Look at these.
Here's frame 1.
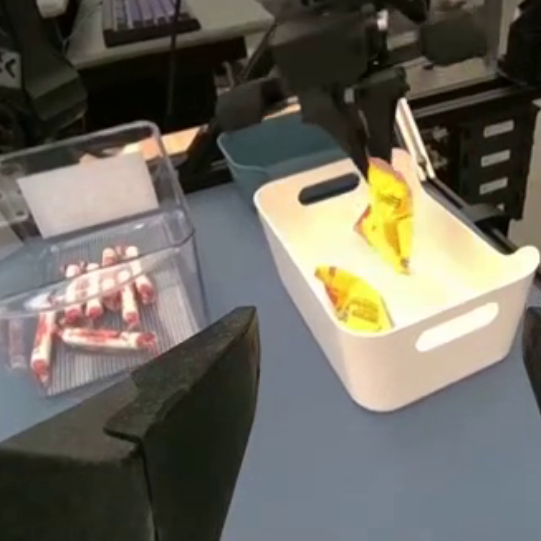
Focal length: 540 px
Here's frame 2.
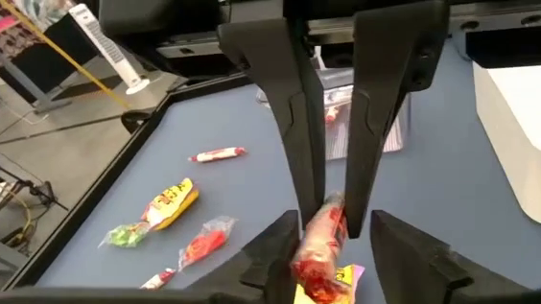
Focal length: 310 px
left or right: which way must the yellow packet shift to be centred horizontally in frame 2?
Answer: Right.
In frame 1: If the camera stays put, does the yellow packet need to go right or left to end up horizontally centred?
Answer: Left.
